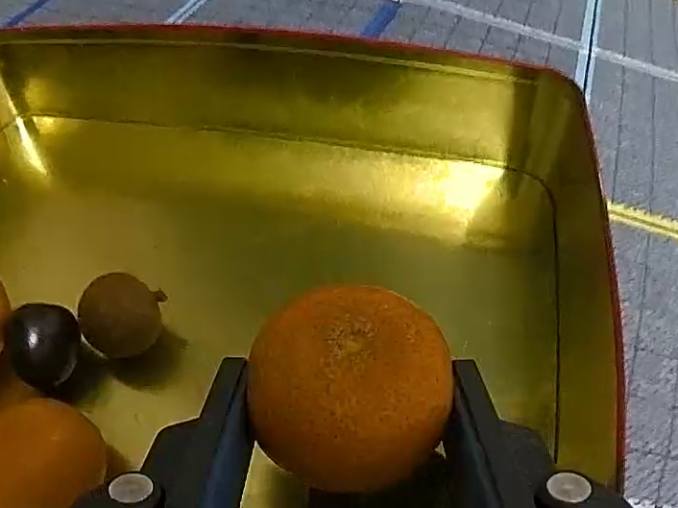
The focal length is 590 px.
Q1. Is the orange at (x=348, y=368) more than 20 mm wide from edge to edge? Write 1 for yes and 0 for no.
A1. 1

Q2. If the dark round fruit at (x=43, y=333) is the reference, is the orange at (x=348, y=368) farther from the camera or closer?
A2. closer

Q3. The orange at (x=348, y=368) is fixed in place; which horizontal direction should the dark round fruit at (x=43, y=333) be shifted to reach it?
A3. right

